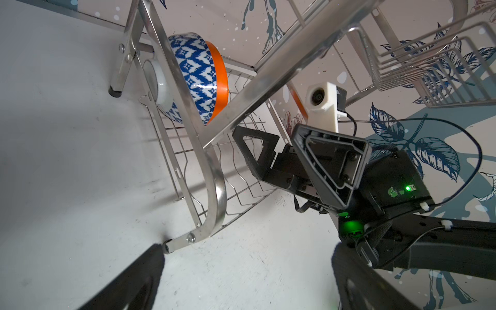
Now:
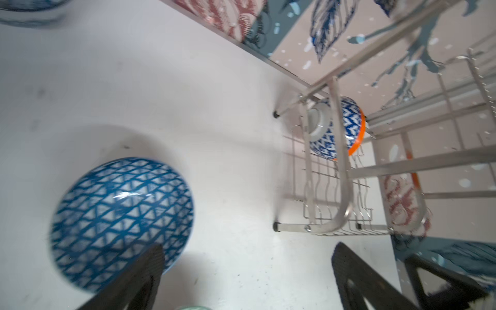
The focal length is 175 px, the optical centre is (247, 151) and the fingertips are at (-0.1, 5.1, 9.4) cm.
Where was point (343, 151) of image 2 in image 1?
[186, 108]
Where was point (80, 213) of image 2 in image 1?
out of view
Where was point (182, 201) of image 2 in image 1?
out of view
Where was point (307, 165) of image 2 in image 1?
[167, 147]
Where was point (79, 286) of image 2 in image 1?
out of view
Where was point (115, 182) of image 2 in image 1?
out of view
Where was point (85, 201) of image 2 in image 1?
out of view
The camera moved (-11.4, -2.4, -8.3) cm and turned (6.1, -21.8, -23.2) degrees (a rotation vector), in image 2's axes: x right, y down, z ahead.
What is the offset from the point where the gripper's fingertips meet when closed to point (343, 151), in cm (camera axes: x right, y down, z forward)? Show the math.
Match in image 1: (186, 108)
Lens distortion: small
With the camera's turn undone = (186, 108) rotated by (-6.1, 21.8, 23.2) degrees = (270, 122)
Parallax in x = 270 - 343 = -73 px
Pixels from centre = 270 - 247 = 23 px
Depth = (focal length * move right - pixels from centre * move ahead) / parallax = (175 * (-11.4) - 23 * (-8.3)) / (-73) = (-1995 - (-190.9)) / (-73) = -1804.1 / (-73) = 24.7 cm
Right of the camera = (x - centre x) * depth / focal length = (343 - 247) * 24.7 / 175 = 13.5 cm
Down from the camera = (y - centre y) * depth / focal length = (151 - 151) * 24.7 / 175 = 0.0 cm
From the fingertips = (right, down, depth) - fingertips = (13.5, 0.0, 24.7) - (-0.1, 5.1, 9.4) = (13.6, -5.1, 15.3) cm
If I closed now, would that point be between the fingertips? no
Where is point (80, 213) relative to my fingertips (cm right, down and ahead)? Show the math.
Match in image 1: out of view, so can't triangulate
Depth by eye ≈ 17.0 cm
Right of the camera ≈ -16.2 cm
Down from the camera ≈ 5.7 cm
From the fingertips = (right, down, depth) - fingertips = (-16.2, 5.7, 17.0) - (-0.1, 5.1, 9.4) = (-16.1, 0.6, 7.6) cm
If I closed now, would that point be between the fingertips? no
